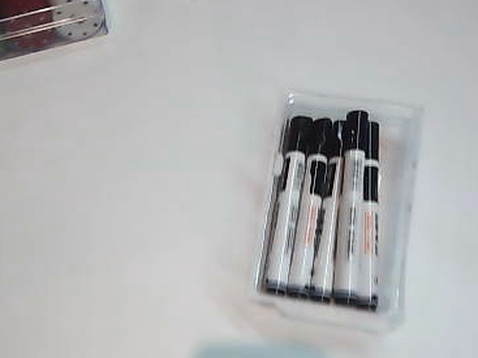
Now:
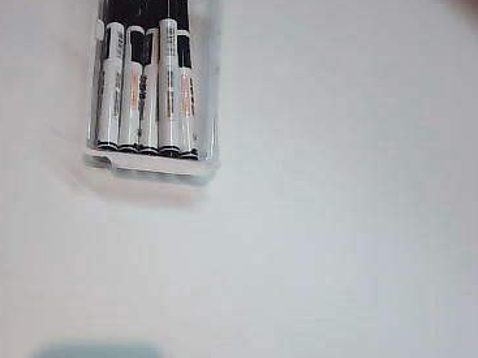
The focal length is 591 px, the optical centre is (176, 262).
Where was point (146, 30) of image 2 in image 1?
[329, 159]
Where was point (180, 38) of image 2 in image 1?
[367, 169]
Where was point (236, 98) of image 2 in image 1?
[429, 234]
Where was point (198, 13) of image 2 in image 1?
[391, 137]
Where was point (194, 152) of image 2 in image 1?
[374, 300]
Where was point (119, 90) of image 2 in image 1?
[293, 225]
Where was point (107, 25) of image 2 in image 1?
[286, 155]
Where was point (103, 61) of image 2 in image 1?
[279, 193]
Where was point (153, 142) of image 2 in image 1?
[327, 285]
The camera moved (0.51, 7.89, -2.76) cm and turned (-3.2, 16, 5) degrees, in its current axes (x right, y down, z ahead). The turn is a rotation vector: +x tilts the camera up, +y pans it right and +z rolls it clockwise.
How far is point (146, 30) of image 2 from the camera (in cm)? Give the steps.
In image 1: (329, 159)
Lens distortion: small
Corrected for the turn = (329, 159) rotated by (3.2, -16, -5) degrees = (151, 122)
Disparity in y = 122 - 30 = 92 px
Pixels from centre = 122 - 262 = -140 px
Depth = (focal length × move down - pixels from centre × move ahead) / disparity = (591 × 7.89 - (-140) × (-2.76)) / 92 = (4662.99 - 386.4) / 92 = 4276.59 / 92 = 46.5 cm
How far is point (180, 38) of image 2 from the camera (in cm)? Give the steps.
In image 1: (367, 169)
Lens distortion: small
Corrected for the turn = (367, 169) rotated by (3.2, -16, -5) degrees = (187, 131)
Disparity in y = 131 - 38 = 93 px
Pixels from centre = 131 - 262 = -131 px
Depth = (focal length × move down - pixels from centre × move ahead) / disparity = (591 × 7.89 - (-131) × (-2.76)) / 93 = (4662.99 - 361.56) / 93 = 4301.43 / 93 = 46.3 cm
